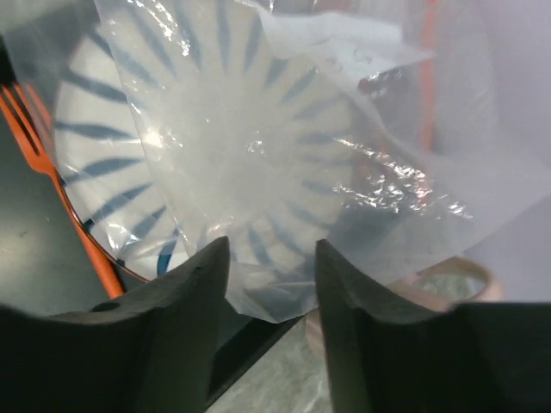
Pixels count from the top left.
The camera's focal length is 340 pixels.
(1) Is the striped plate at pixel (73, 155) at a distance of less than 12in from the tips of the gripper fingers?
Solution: yes
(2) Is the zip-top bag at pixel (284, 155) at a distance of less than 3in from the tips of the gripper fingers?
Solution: no
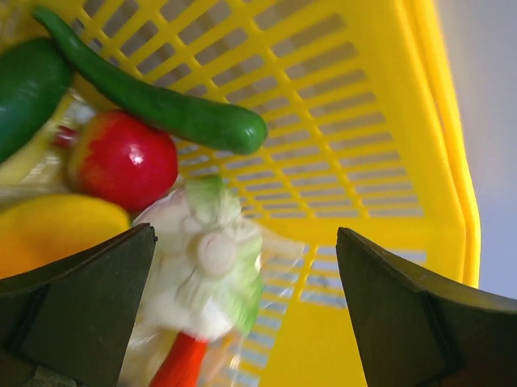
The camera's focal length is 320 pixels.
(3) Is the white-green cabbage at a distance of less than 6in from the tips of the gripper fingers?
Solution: yes
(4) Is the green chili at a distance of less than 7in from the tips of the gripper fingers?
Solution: yes
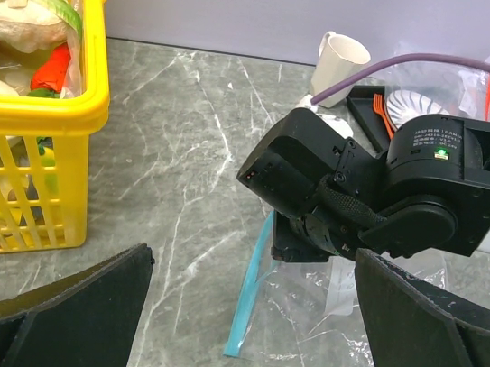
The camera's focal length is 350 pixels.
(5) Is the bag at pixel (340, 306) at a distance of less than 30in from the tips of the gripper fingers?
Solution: yes
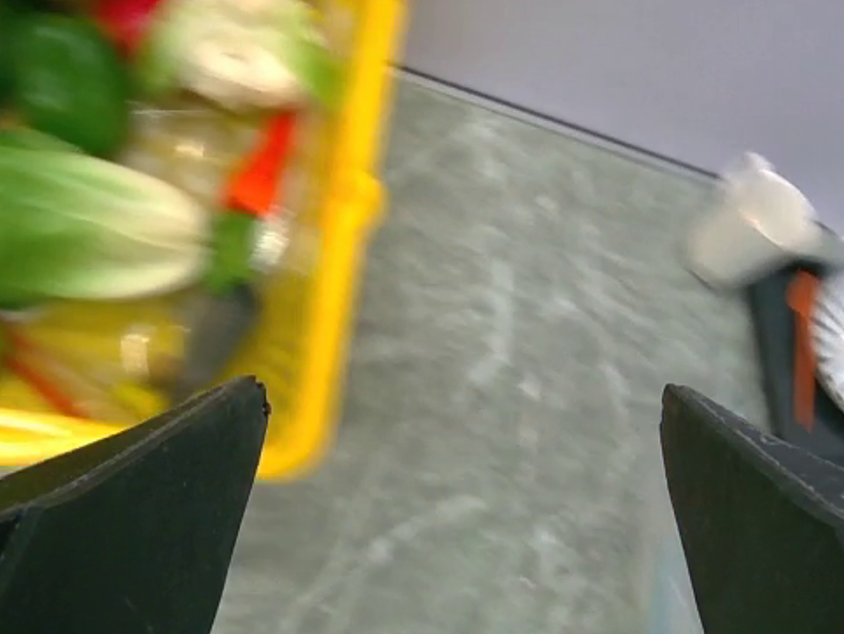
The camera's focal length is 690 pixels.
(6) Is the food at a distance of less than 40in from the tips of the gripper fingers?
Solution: yes
